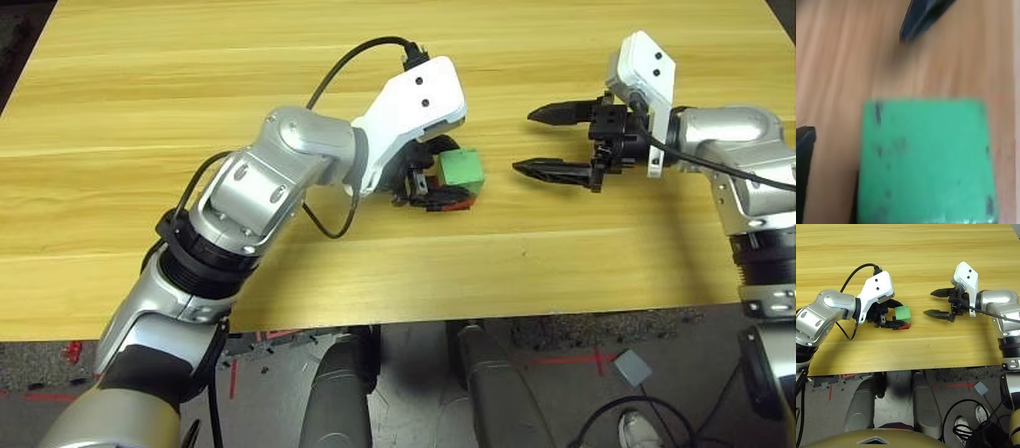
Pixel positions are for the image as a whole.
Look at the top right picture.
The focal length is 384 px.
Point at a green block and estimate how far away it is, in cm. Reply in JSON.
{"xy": [925, 161], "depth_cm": 11.8}
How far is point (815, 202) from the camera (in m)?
0.19
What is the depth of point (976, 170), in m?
0.12
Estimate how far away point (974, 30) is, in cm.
24.0
